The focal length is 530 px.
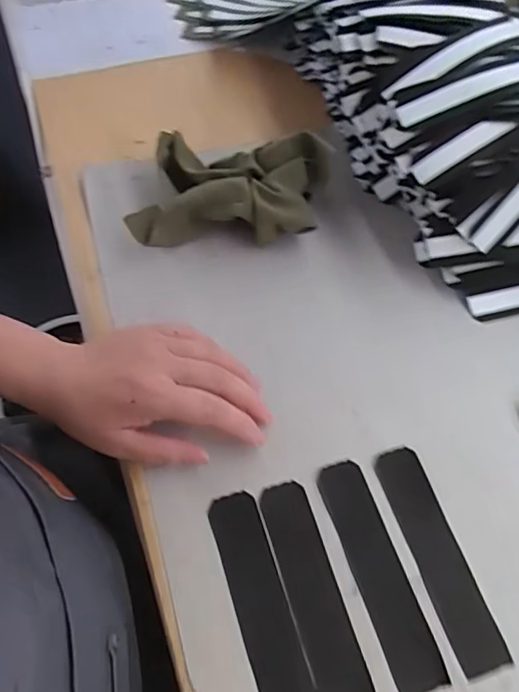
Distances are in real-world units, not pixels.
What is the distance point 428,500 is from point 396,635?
88 mm

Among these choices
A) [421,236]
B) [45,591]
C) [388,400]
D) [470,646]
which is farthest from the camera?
[421,236]

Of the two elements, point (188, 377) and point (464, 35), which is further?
point (464, 35)

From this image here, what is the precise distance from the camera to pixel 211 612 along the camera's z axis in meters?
0.321

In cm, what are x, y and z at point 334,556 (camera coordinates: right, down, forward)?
(4.8, 13.4, 34.2)

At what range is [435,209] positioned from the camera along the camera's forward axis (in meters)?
0.434

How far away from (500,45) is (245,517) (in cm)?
41.5

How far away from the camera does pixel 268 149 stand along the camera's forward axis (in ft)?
1.449

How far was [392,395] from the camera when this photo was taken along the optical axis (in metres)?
0.397

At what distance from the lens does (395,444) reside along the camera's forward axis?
1.253 feet

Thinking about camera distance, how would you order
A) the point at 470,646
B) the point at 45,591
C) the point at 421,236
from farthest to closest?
1. the point at 421,236
2. the point at 470,646
3. the point at 45,591

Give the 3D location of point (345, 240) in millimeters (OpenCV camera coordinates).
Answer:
(73, -90, 450)

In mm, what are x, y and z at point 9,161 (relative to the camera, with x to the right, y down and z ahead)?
(-548, -404, 1153)

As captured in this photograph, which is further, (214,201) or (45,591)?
(214,201)

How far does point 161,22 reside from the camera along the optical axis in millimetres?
564

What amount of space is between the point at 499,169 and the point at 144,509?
1.194 ft

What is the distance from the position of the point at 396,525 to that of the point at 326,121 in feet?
1.303

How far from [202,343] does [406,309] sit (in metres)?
0.173

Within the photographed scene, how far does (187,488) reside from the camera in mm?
352

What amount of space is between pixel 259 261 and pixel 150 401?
16.8 centimetres

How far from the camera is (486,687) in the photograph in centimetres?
31.8

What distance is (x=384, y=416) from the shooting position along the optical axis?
0.391m
